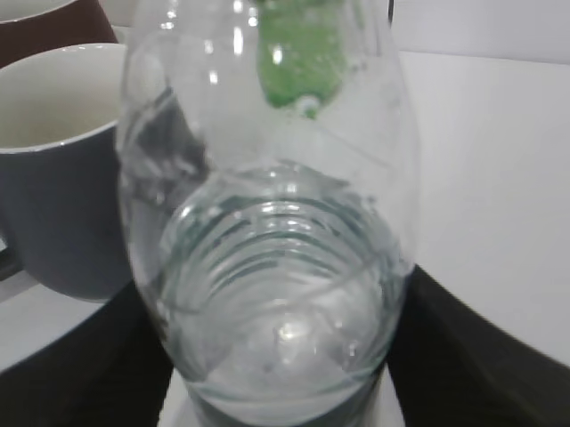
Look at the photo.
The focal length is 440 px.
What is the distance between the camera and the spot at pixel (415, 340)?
3.7 inches
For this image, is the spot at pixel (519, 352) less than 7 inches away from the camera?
yes
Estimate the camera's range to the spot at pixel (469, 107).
12.3 inches
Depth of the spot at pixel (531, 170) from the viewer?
10.1 inches
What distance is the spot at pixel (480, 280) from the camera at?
8.2 inches
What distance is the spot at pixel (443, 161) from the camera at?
10.8 inches
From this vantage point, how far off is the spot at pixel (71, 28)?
10.0 inches
